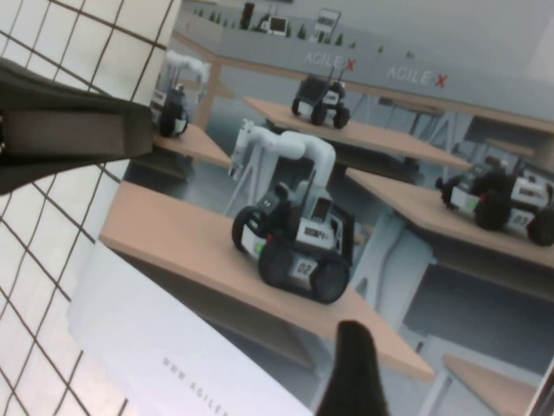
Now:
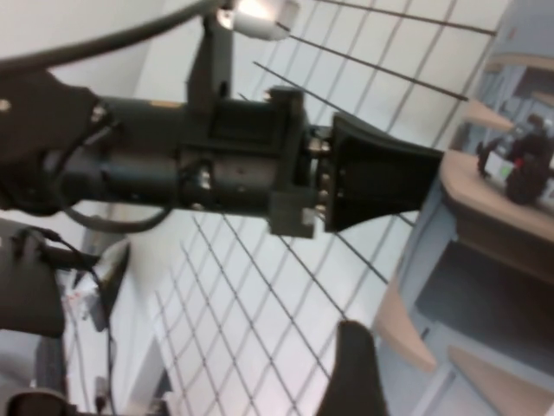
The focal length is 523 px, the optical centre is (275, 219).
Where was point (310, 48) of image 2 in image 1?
out of view
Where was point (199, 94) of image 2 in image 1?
moved
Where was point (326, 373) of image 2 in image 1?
[43, 352]
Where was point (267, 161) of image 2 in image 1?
moved
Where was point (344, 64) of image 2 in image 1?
[48, 8]
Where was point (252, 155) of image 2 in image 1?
moved
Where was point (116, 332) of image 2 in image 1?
out of view
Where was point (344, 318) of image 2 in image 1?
[58, 289]
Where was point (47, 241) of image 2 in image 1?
out of view
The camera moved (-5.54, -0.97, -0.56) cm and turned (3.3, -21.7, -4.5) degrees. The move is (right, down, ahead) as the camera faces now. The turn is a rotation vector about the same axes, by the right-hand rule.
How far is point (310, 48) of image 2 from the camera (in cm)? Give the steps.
Same point in image 1: out of view, so can't triangulate
Estimated depth ≈ 49.1 cm
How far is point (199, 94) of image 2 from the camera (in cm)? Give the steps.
Same point in image 1: it moved, so can't triangulate
Estimated depth ≈ 24.3 cm
